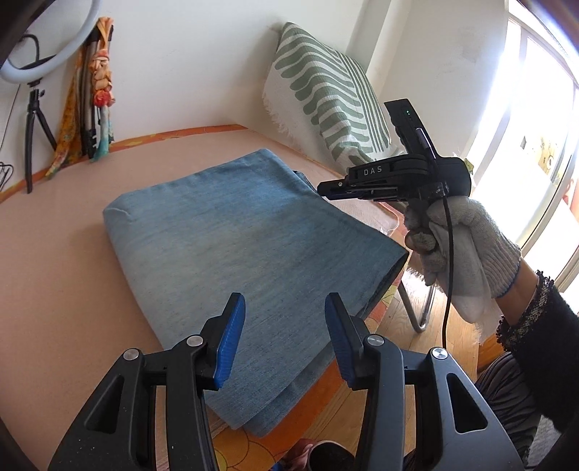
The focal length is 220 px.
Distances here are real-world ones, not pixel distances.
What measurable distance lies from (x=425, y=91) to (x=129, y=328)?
1639 millimetres

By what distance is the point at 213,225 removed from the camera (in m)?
0.23

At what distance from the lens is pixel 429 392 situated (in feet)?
0.16

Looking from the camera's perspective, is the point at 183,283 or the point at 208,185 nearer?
the point at 183,283

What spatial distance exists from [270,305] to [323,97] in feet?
2.04

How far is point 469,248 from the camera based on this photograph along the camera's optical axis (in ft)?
0.56

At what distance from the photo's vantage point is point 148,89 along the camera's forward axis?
39.2cm

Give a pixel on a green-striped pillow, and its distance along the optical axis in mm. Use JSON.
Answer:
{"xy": [326, 91], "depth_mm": 555}

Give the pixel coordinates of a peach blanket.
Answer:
[72,290]

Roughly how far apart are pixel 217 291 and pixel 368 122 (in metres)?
0.91

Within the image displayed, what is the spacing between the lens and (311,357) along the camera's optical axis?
0.507ft

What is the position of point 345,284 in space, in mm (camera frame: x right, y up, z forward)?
(57, -44, 212)

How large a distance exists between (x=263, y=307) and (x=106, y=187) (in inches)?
12.94

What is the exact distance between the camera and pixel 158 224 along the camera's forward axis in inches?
8.26

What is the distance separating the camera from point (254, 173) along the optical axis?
0.30 meters

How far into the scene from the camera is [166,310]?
0.15 meters

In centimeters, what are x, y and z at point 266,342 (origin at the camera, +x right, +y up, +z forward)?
(-1.6, -7.8, 15.9)

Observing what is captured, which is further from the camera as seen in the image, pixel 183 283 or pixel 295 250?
pixel 295 250

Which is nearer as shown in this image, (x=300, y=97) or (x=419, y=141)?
(x=419, y=141)
